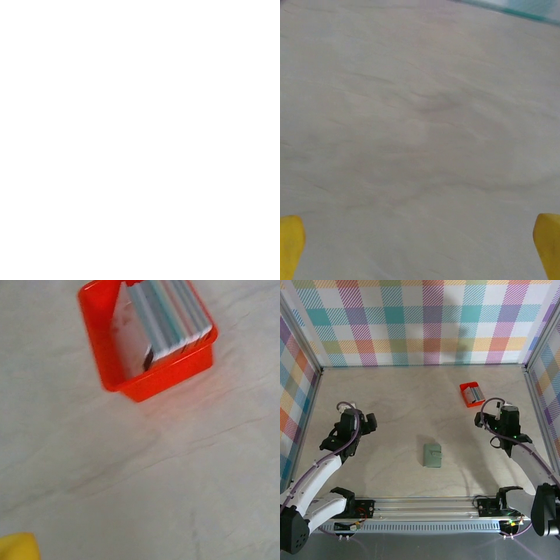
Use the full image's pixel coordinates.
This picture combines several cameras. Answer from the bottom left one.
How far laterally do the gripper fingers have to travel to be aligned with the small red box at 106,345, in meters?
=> 0.072 meters left
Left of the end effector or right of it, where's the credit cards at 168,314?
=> Left
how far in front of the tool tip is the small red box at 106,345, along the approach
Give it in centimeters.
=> ~21.2 centimeters
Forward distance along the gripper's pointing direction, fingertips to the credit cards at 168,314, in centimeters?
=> ~18.5 centimeters
